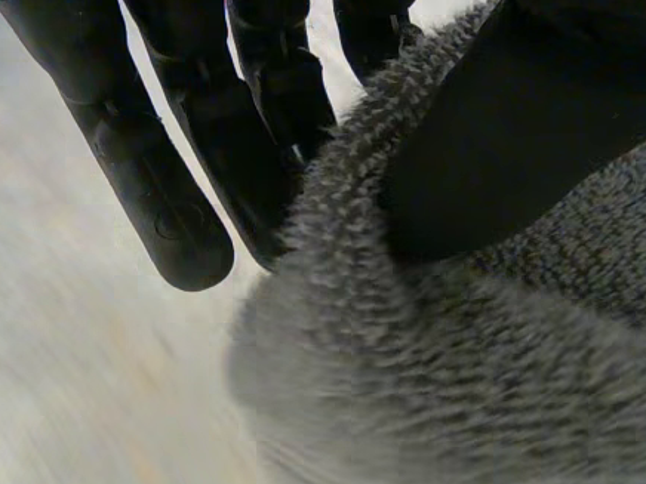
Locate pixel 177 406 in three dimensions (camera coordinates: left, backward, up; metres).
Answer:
(0.133, -0.529, -0.151)

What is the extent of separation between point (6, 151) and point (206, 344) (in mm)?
389

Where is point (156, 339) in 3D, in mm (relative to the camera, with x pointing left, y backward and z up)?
(162, -568, -96)

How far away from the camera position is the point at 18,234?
0.665 meters

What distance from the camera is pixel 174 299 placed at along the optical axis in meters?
0.588

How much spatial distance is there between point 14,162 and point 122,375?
1.096 feet

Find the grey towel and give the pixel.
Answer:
(544, 440)

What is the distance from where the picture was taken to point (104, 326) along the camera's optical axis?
0.585 meters

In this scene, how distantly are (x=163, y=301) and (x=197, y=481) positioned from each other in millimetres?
183

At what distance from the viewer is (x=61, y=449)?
527mm

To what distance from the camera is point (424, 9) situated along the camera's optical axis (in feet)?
2.587

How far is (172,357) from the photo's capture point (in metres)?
0.555

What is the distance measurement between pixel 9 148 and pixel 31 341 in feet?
0.903

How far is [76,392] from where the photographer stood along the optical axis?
1.814 ft

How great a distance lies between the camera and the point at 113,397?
545 mm
